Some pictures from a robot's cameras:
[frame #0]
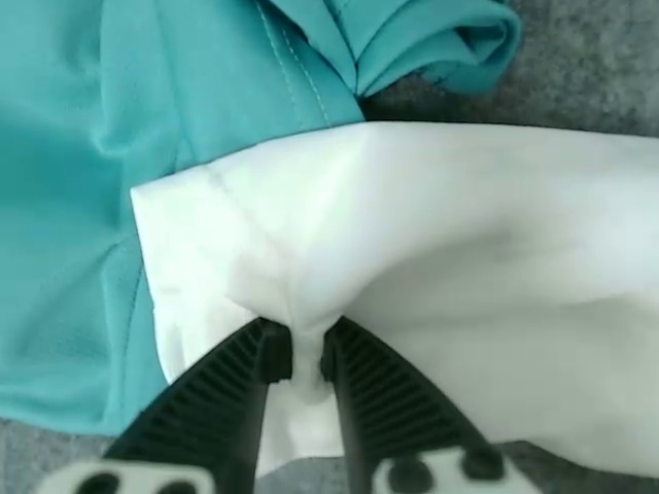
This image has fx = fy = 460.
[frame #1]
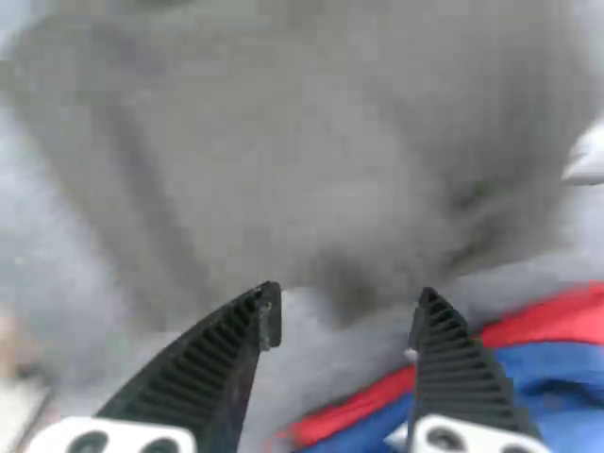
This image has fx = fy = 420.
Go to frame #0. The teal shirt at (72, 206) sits 14.4 cm from the camera.
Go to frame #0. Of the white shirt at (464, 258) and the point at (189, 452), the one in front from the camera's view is the point at (189, 452).
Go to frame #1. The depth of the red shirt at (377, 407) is 18.7 cm.
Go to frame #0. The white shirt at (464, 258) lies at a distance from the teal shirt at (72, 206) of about 11.8 cm.
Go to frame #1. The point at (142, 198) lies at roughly 15.9 cm from the camera.
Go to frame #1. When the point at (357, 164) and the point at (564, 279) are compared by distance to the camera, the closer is the point at (357, 164).
